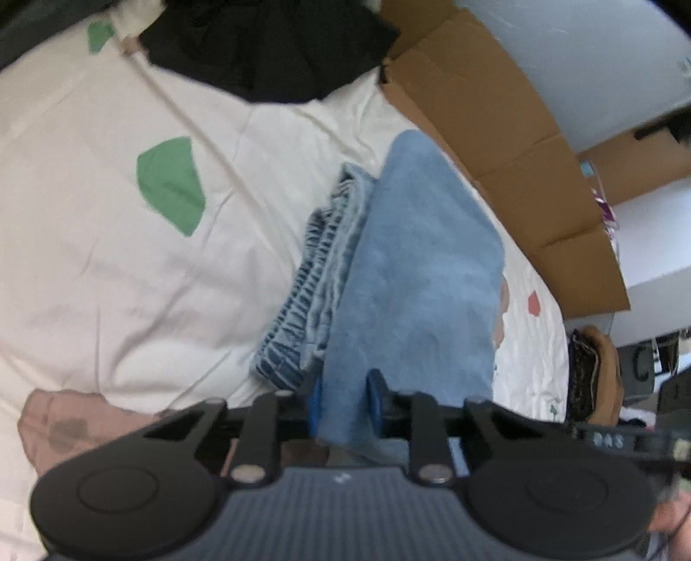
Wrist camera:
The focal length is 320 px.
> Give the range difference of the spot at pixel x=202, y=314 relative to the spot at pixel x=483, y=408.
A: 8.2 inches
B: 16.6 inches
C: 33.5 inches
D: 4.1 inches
D
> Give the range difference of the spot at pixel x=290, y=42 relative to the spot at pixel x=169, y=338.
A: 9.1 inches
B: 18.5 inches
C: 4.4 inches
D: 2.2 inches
D
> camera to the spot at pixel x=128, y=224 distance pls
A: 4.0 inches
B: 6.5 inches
B
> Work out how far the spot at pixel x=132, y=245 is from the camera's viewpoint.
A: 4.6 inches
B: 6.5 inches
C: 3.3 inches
B
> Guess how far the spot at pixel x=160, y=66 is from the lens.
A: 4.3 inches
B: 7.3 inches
B
